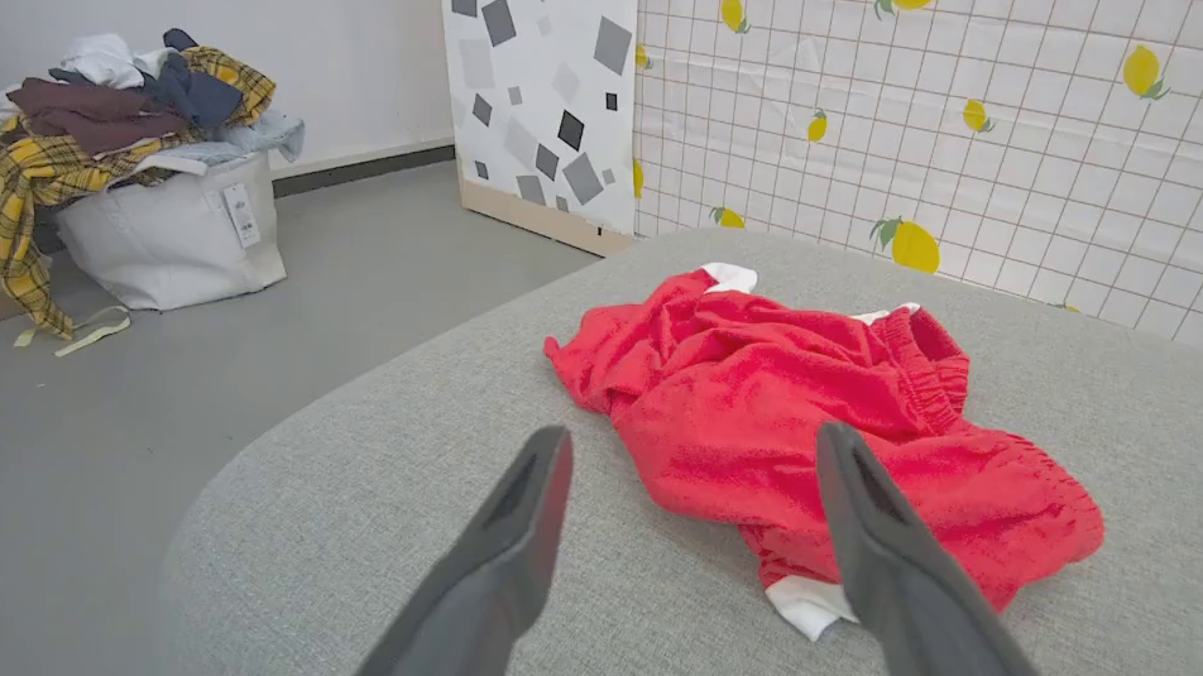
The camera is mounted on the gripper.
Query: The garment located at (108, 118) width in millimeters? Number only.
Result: 99
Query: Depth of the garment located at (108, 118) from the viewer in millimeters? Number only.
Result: 881
